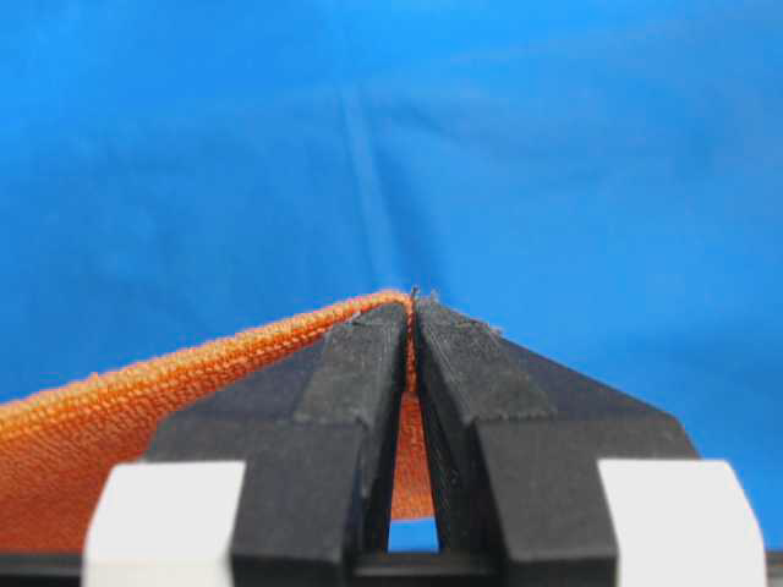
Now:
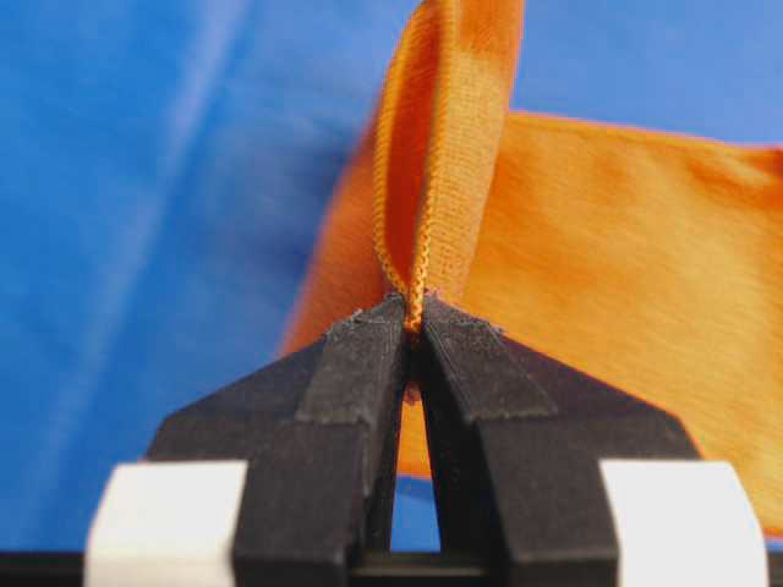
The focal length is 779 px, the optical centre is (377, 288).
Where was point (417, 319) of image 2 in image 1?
moved
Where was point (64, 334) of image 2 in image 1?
out of view
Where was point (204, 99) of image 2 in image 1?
out of view
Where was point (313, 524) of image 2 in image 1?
on the gripper
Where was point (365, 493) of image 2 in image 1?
on the gripper
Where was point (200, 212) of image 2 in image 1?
out of view
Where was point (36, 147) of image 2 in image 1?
out of view
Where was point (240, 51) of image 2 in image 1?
out of view
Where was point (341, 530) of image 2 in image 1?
on the gripper
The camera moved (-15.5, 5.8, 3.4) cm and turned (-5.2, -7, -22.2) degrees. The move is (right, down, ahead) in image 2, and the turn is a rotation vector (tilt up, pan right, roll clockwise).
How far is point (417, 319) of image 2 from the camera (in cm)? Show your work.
Same point in image 1: it moved, so can't triangulate
Depth by eye ~ 14.2 cm
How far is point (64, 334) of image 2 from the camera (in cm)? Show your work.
Same point in image 1: out of view, so can't triangulate
Depth by eye ~ 28.2 cm
